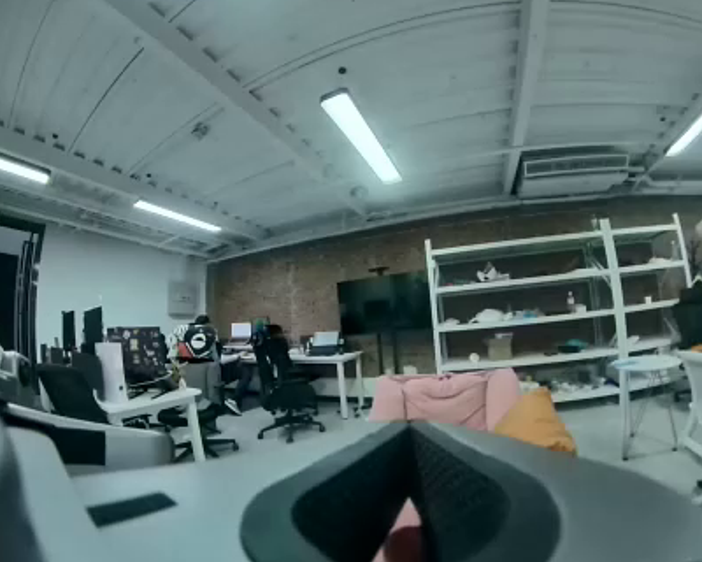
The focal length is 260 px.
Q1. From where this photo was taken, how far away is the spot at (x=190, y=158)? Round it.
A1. Around 9 feet.

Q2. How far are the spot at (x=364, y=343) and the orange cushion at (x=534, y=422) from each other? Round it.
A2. Just about 11 feet.

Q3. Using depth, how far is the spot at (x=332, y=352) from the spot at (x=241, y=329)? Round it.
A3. Around 6 feet.

